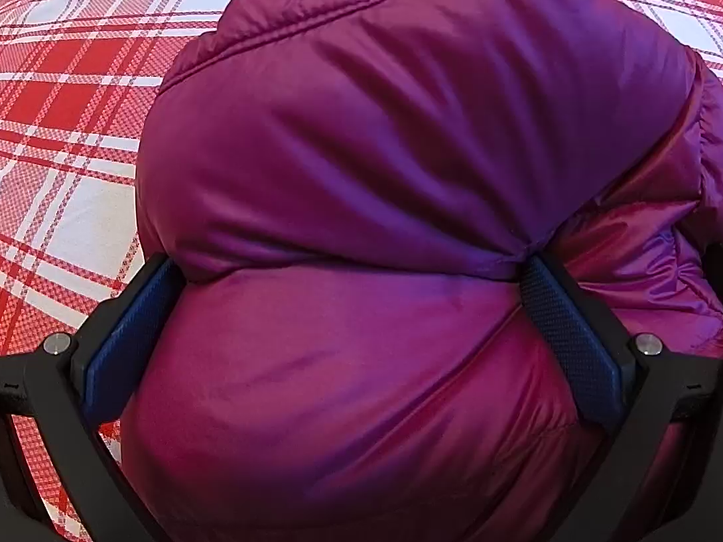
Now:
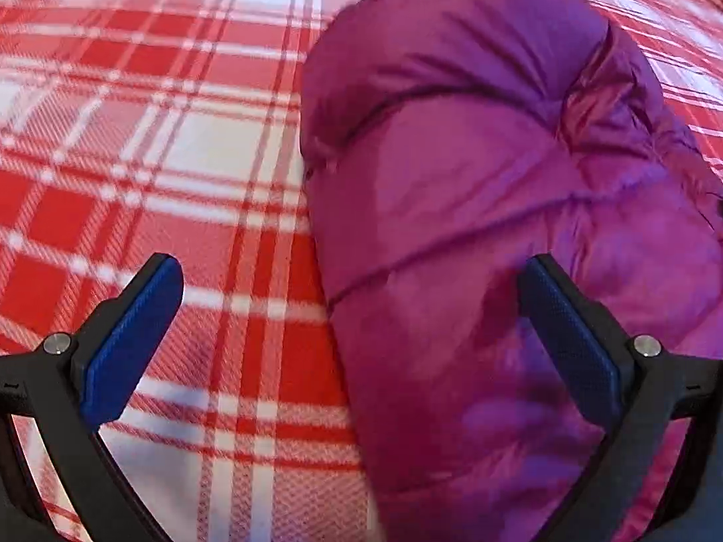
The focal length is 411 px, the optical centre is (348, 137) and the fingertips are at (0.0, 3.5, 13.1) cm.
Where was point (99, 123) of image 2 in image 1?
[8, 192]
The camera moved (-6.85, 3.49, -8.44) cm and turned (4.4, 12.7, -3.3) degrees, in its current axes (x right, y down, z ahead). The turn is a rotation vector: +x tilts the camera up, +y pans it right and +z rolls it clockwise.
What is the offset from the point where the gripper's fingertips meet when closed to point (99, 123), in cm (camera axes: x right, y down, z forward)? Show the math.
Same point in image 1: (8, 192)
Lens distortion: too large to triangulate
Depth by eye ≈ 19.3 cm
Right of the camera ≈ -13.5 cm
Down from the camera ≈ -0.8 cm
From the fingertips = (right, down, depth) − fingertips = (-13.5, -0.8, 19.3) − (0.0, 3.5, 13.1) = (-13.5, -4.3, 6.2) cm
Between the fingers? no
